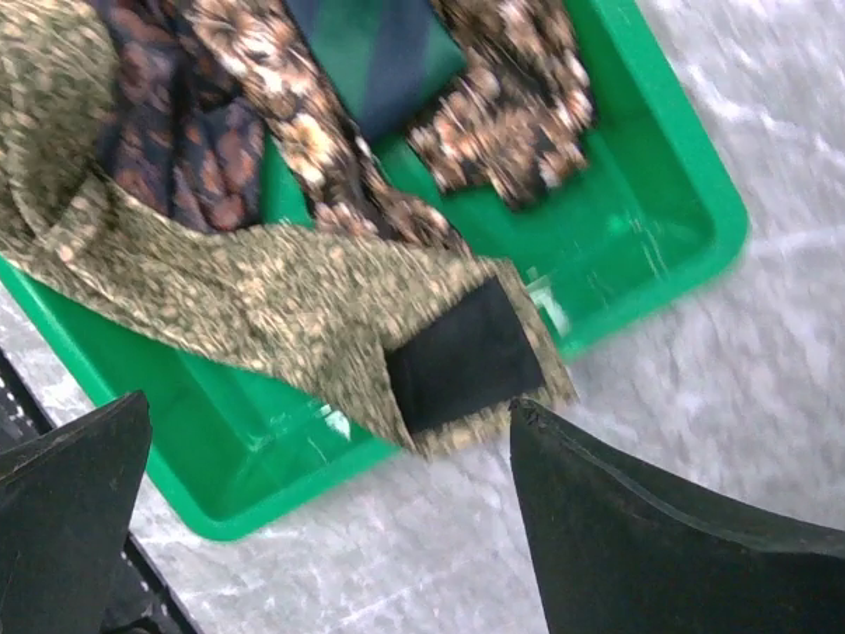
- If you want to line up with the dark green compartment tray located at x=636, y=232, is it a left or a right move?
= right
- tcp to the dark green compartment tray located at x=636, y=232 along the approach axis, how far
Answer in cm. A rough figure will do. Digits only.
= 12
